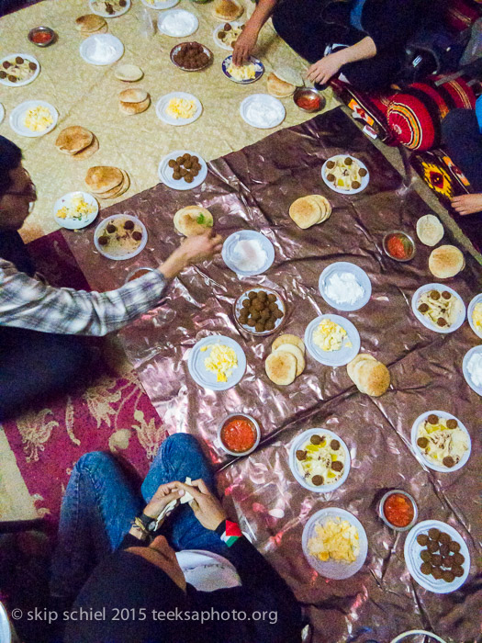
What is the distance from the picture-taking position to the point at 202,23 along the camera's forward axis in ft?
11.6

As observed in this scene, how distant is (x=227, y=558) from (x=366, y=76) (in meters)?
3.41

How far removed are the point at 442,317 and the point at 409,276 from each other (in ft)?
1.11

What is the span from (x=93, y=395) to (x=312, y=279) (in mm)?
1570

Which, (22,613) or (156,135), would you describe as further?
(156,135)

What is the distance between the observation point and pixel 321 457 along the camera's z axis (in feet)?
7.20

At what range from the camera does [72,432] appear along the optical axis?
2451 mm

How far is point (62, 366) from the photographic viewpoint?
2.35 m

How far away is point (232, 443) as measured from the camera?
2223 mm

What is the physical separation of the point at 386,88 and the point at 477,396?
251cm

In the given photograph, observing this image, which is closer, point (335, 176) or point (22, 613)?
point (22, 613)

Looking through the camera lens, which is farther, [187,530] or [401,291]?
[401,291]

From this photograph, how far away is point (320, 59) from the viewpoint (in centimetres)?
331

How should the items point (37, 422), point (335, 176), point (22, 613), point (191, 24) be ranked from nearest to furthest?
point (22, 613) → point (37, 422) → point (335, 176) → point (191, 24)

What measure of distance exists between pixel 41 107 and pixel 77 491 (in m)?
2.78

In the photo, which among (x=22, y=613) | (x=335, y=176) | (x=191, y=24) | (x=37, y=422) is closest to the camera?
(x=22, y=613)

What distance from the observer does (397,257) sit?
2688mm

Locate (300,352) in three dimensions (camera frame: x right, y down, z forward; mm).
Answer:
(351, 181, 2383)

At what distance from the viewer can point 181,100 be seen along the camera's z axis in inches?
123

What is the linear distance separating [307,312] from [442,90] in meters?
2.00

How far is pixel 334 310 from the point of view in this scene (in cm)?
255

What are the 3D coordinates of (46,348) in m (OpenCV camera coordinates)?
(-1.12, 0.16, 2.32)

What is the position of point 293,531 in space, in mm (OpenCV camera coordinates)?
(273, 1096, 2115)
